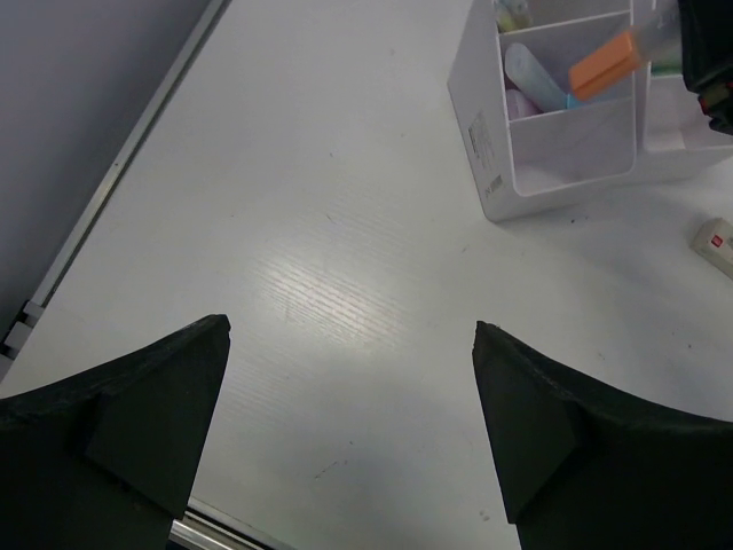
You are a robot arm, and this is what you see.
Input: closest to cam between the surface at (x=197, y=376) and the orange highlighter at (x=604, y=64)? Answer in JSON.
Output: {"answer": "surface at (x=197, y=376)"}
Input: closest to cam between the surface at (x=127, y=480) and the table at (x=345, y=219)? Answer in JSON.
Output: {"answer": "surface at (x=127, y=480)"}
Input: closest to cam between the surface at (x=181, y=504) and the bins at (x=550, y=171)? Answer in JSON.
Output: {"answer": "surface at (x=181, y=504)"}
